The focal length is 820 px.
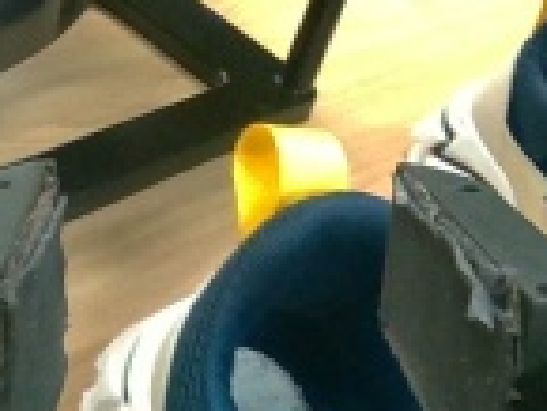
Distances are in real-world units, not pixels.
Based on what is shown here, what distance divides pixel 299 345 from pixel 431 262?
0.338ft

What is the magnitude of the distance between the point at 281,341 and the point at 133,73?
0.228 m

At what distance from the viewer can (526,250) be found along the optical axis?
92mm

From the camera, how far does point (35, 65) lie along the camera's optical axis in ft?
1.220

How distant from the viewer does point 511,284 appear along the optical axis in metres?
0.085

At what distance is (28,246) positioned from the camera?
8.8 cm

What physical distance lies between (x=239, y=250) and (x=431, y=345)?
8.7 centimetres

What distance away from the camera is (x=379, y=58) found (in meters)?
0.475

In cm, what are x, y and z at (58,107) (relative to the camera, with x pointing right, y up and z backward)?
(-9.5, 4.3, -35.4)

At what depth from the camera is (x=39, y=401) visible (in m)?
0.088

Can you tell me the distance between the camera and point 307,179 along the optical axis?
0.195m

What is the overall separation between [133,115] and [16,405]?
297 millimetres

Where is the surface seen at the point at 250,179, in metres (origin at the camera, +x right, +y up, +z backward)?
(-0.006, 0.006, -0.202)

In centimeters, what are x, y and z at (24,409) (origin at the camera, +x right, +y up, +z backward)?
(-2.6, -2.1, -8.2)

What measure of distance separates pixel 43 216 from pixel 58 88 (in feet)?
0.932

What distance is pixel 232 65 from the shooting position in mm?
401

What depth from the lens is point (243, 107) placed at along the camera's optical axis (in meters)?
0.377

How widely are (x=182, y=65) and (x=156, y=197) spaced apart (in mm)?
102
